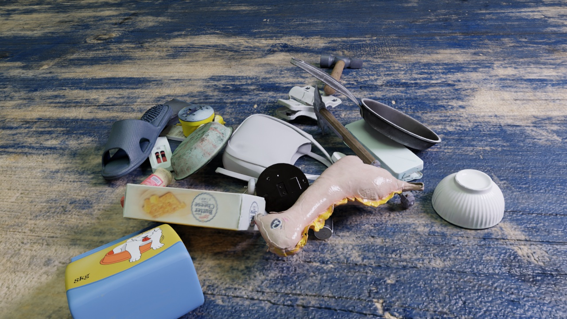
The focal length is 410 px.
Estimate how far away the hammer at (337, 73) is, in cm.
113.3
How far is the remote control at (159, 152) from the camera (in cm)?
90.3
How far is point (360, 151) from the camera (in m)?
0.793
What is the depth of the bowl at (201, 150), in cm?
82.6
